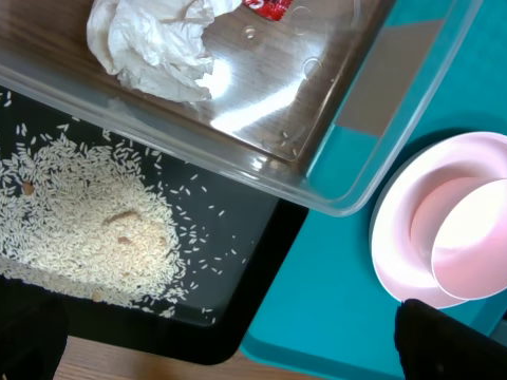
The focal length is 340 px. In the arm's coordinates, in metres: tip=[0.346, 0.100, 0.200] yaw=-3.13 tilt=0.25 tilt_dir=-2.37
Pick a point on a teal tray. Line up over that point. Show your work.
Teal tray: at (320, 333)
Where the gripper would land: (188, 164)
Gap right in the image: about 0.137 m
Gap up in the image: about -0.193 m
Image right, in the arm's axes = (cos(yaw), sin(yaw)) = (cos(-3.13), sin(-3.13)) = (-1.000, -0.012)
Image up, in the arm's axes = (-sin(yaw), cos(yaw)) = (0.012, -1.000)
Move = gap right * image right + gap up * image up = 0.137 * (-1.000, -0.012) + (-0.193) * (0.012, -1.000) = (-0.139, 0.191) m
New position = tip + move = (0.346, 0.100) + (-0.139, 0.191) = (0.207, 0.291) m
Length of the move = sqrt((-0.139)^2 + 0.191^2) = 0.236 m
Lined up before moving (within 0.02 m)? 0.236 >= 0.02, so no
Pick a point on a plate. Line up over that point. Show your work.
Plate: at (484, 154)
Where the gripper would land: (188, 164)
Gap right in the image: about 0.282 m
Gap up in the image: about 0.003 m
Image right, in the arm's axes = (cos(yaw), sin(yaw)) = (cos(-3.13), sin(-3.13)) = (-1.000, -0.012)
Image up, in the arm's axes = (-sin(yaw), cos(yaw)) = (0.012, -1.000)
Move = gap right * image right + gap up * image up = 0.282 * (-1.000, -0.012) + 0.003 * (0.012, -1.000) = (-0.282, -0.006) m
New position = tip + move = (0.346, 0.100) + (-0.282, -0.006) = (0.064, 0.094) m
Length of the move = sqrt((-0.282)^2 + (-0.006)^2) = 0.282 m
Lined up before moving (within 0.02 m)? 0.282 >= 0.02, so no
